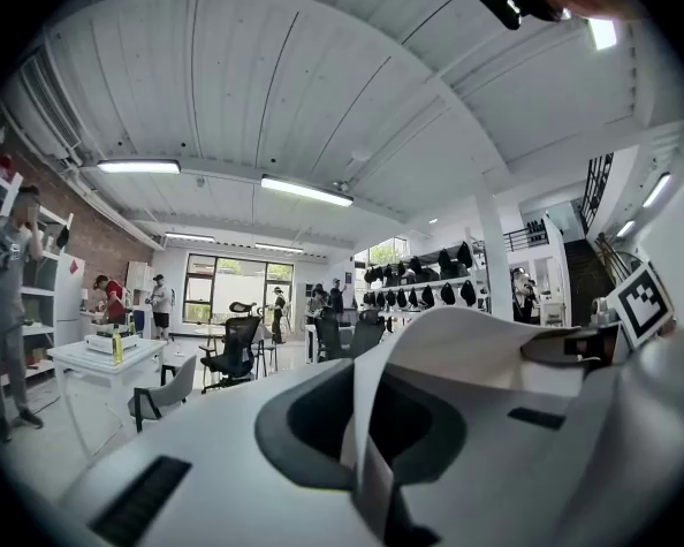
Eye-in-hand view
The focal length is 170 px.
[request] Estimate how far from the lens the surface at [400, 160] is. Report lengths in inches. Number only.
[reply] 73.0
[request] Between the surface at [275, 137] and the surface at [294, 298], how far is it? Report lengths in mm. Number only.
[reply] 3904
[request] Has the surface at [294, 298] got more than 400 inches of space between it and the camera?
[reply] no
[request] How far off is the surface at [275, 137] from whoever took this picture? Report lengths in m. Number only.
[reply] 1.550
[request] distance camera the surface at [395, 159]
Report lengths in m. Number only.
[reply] 1.841
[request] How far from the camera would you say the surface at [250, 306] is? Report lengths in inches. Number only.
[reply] 74.4
